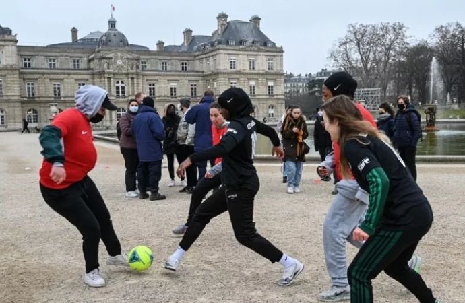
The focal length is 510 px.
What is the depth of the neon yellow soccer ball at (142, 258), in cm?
495.7
